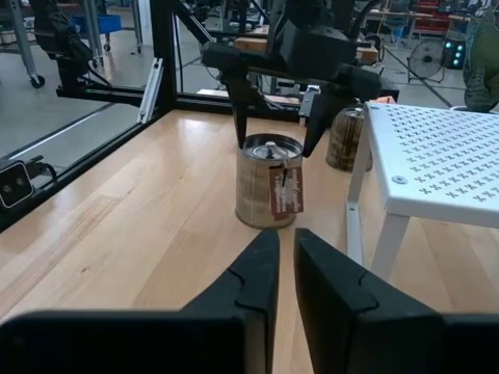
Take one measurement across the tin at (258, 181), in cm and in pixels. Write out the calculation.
Actual size ≈ 7.4 cm
Endpoints: (236, 181), (301, 181)
Size in the image = 301 - 236 = 65 px
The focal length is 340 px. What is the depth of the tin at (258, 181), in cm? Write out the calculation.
Distance from the camera = focal length · actual size / size in the image = 340 · 7.4 / 65 = 38.7 cm
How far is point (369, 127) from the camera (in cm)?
32.7
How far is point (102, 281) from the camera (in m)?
0.32
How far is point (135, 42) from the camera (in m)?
4.60
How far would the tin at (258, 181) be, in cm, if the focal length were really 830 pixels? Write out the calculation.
Distance from the camera = focal length · actual size / size in the image = 830 · 7.4 / 65 = 94.5 cm
